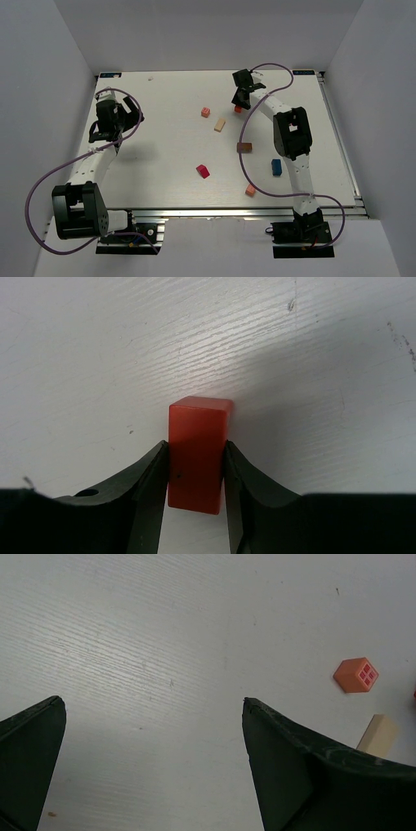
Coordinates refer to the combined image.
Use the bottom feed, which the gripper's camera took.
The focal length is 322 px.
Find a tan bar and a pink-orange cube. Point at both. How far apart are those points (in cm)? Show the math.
Tan bar: at (378, 734), depth: about 38.8 cm
Pink-orange cube: at (357, 674), depth: about 36.3 cm
Difference in the image plane: about 8.5 cm
Depth difference = 38.8 - 36.3 = 2.5 cm
Total distance = sqrt(difference in the image plane^2 + depth difference^2) = sqrt(8.5^2 + 2.5^2) = 8.9 cm
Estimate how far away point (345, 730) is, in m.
0.387
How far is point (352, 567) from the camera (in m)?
0.420
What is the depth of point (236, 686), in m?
0.337
